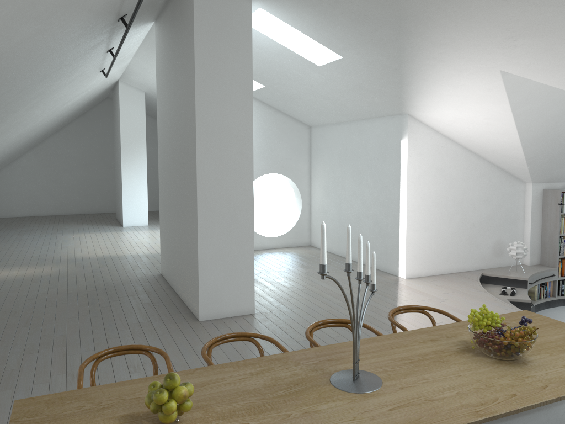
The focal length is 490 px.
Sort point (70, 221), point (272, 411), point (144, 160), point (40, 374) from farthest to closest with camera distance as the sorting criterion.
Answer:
1. point (70, 221)
2. point (144, 160)
3. point (40, 374)
4. point (272, 411)

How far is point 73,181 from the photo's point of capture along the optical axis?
17.2m

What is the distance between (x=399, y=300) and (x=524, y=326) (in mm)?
4053

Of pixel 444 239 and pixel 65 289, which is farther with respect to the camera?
pixel 444 239

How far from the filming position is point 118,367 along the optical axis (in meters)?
4.54

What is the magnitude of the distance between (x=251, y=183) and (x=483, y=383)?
3937mm

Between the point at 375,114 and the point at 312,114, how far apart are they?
177cm

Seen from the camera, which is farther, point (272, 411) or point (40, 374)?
point (40, 374)

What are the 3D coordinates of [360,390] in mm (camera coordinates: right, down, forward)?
(376, 933, 2369)

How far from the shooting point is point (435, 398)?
2.30 meters

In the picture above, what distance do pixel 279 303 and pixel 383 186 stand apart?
116 inches

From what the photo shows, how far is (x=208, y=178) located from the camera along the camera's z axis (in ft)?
18.9

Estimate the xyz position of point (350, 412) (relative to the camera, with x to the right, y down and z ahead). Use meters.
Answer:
(0.30, 0.96, 2.18)

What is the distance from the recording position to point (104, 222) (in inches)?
588

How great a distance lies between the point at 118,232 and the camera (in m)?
13.0

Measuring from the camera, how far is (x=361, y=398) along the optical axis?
2297mm

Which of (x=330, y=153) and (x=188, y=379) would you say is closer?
(x=188, y=379)

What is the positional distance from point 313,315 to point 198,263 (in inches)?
60.9

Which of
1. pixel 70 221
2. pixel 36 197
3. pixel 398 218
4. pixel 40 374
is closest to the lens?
pixel 40 374

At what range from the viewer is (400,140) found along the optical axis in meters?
7.80

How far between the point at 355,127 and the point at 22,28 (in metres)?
6.24

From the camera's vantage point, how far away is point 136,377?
14.2 ft

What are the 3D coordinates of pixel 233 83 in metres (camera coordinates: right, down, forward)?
(-0.58, -1.34, 5.79)
